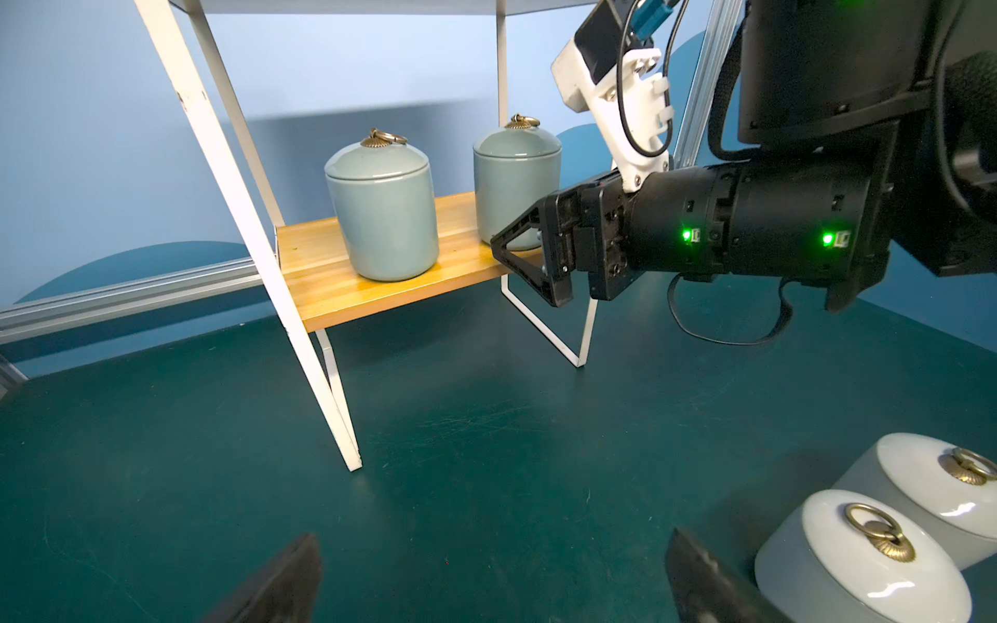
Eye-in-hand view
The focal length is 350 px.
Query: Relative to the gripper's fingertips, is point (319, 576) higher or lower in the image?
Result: Lower.
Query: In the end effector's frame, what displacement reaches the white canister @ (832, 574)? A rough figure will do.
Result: 19 cm right, 11 cm down, 5 cm forward.
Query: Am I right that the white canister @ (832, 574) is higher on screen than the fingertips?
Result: No.
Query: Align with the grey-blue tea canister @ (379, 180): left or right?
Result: Left.
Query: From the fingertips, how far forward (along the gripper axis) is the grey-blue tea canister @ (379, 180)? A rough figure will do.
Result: 19 cm.
